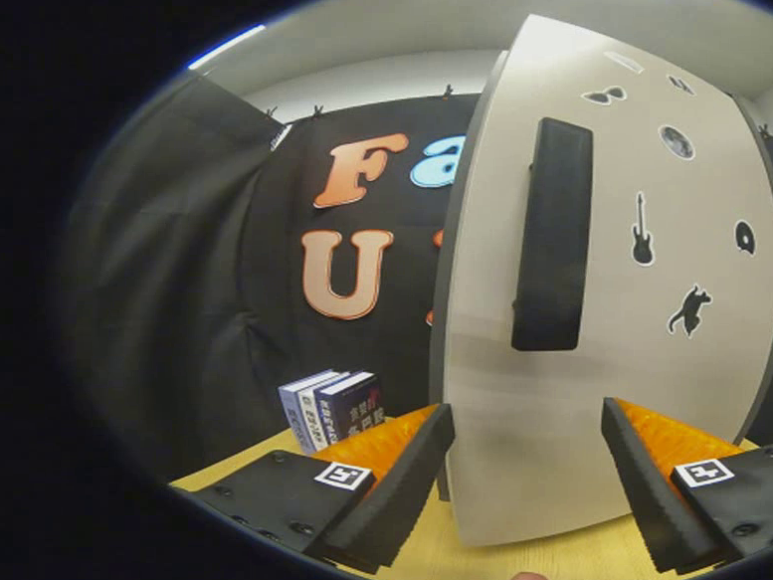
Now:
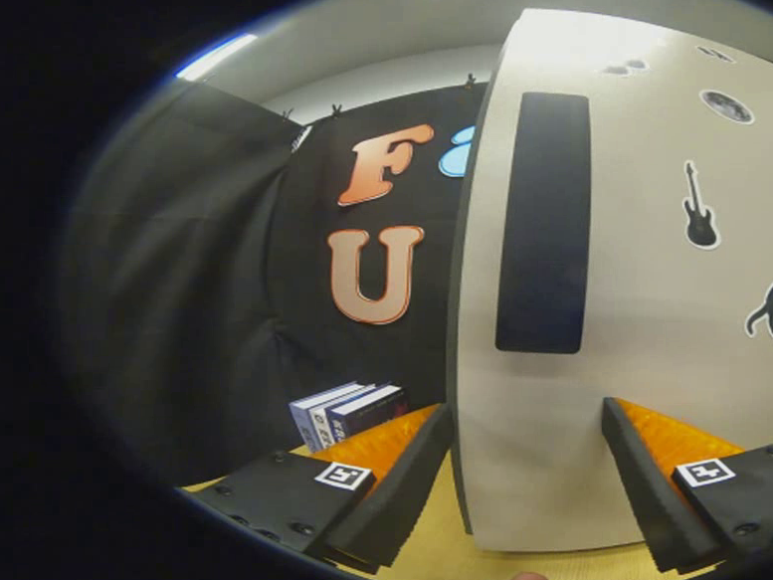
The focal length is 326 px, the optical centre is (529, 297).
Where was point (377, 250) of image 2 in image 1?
[349, 251]
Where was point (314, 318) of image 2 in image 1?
[285, 313]
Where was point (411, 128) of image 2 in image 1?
[387, 136]
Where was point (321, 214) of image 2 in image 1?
[297, 214]
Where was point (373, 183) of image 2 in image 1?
[348, 188]
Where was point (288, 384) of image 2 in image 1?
[258, 376]
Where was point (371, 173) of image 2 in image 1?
[347, 178]
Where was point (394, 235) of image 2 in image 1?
[365, 238]
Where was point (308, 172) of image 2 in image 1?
[285, 172]
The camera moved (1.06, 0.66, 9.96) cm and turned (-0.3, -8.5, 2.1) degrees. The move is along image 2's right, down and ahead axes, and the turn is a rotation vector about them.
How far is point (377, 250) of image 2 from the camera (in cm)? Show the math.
Match in image 1: (349, 251)
Lens distortion: too large to triangulate
Depth ≈ 82.7 cm
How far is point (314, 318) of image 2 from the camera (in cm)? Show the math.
Match in image 1: (285, 313)
Lens distortion: too large to triangulate
Depth ≈ 85.2 cm
